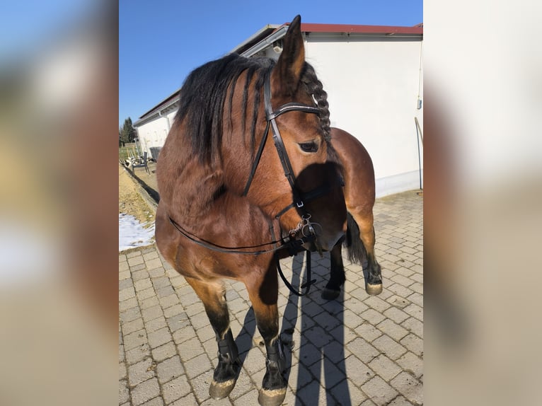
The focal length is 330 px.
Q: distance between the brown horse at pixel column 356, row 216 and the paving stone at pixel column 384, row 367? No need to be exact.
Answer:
4 feet
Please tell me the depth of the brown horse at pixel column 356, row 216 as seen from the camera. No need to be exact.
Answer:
9 feet
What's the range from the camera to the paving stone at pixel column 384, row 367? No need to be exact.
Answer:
7 feet
